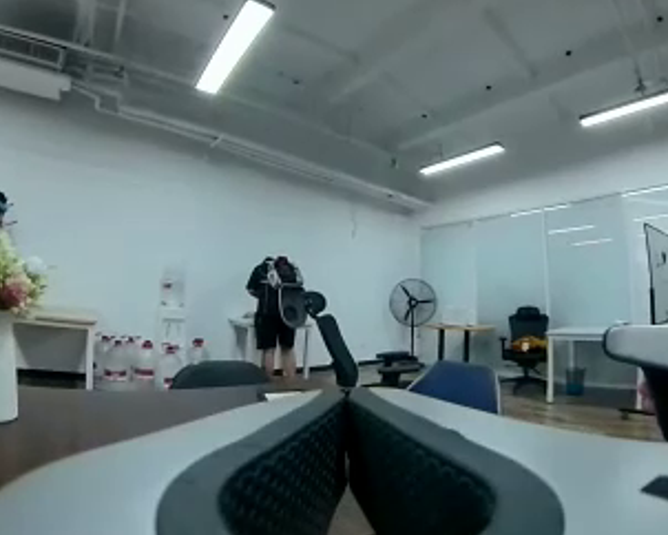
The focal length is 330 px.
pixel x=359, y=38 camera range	304 centimeters
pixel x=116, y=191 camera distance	315 centimeters
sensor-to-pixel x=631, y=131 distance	327 centimeters
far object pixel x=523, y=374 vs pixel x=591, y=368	Pixel x=523, y=374
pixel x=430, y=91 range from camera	389 centimeters
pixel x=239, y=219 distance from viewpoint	401 centimeters
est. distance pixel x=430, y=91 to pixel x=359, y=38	132 centimeters
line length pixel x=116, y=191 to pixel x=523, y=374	539 centimeters
